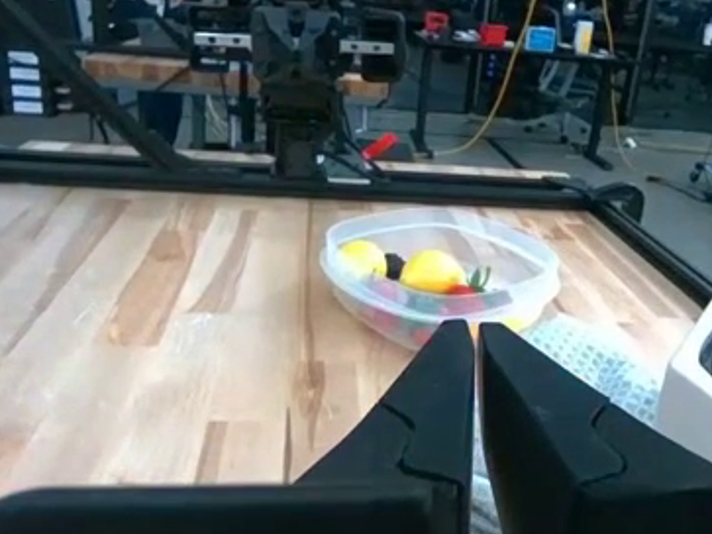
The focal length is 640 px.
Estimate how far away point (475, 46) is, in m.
4.22
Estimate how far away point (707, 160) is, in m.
4.82
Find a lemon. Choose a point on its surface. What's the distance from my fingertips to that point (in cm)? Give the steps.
Where the fingertips would meet: at (489, 348), depth: about 10.9 cm
Lemon: at (434, 271), depth: about 49.7 cm
Ahead = object depth - fingertip depth = 49.7 - 10.9 = 38.8 cm
Right of the fingertips: about -0.5 cm
Down from the fingertips: about 0.7 cm
Distance = sqrt(ahead^2 + right^2 + down^2) = sqrt(38.8^2 + (-0.5)^2 + 0.7^2) = 38.8 cm
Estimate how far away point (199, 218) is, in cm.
64.2
